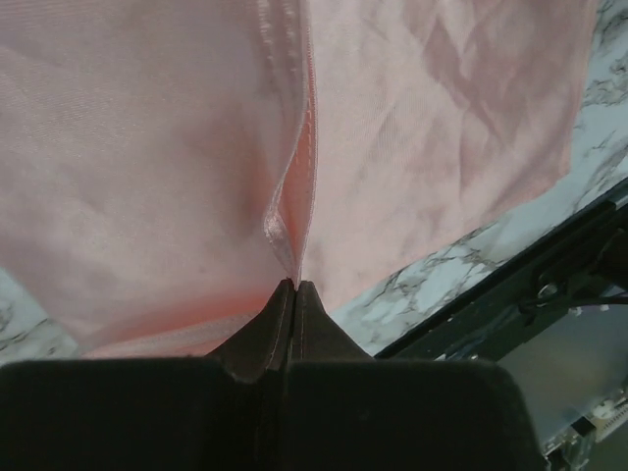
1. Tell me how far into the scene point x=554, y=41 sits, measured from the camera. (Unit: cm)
That's 23.9 centimeters.
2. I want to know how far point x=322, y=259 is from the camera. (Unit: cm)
It's 24.7 centimeters away.
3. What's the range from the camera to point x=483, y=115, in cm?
That's 24.4 centimeters.
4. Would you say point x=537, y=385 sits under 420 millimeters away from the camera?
No
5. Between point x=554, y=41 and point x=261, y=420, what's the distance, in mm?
286 millimeters
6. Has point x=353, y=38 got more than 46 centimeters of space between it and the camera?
No
